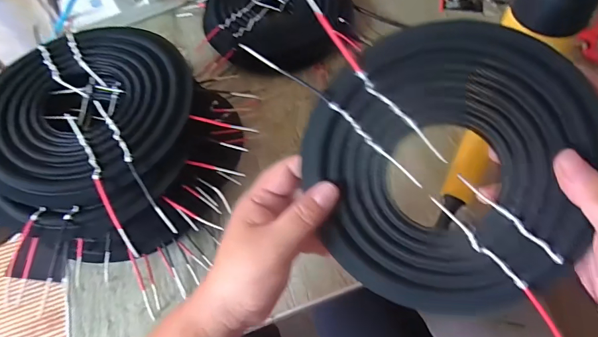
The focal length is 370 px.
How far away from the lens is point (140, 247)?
360 mm

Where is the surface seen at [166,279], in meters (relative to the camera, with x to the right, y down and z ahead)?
(-0.129, 0.109, 0.387)

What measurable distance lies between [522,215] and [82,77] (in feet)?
1.25

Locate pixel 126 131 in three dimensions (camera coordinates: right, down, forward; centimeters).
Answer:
(-14.3, -3.2, 32.5)

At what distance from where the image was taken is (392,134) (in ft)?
0.75

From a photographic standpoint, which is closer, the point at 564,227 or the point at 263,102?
the point at 564,227

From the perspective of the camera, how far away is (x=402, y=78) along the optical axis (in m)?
0.22

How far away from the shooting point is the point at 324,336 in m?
0.53

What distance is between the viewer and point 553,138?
0.20 meters

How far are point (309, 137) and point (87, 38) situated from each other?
26.4 centimetres

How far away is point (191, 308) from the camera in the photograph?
0.25m

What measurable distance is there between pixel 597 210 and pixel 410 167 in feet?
0.77

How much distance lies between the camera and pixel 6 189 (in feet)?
1.03

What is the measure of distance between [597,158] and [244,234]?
0.21 m

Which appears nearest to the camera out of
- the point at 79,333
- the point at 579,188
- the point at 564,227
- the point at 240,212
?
the point at 579,188

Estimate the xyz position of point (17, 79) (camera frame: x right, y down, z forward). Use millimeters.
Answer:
(-247, -80, 349)

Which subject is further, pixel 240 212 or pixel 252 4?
pixel 252 4

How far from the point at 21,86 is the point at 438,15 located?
51.8cm

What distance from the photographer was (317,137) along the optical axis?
0.25m

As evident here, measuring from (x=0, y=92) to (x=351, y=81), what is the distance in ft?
1.02

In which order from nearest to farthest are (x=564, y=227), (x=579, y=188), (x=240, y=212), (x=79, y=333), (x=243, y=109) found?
1. (x=579, y=188)
2. (x=564, y=227)
3. (x=240, y=212)
4. (x=79, y=333)
5. (x=243, y=109)

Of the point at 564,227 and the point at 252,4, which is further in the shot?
the point at 252,4

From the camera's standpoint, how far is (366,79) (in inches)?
8.89
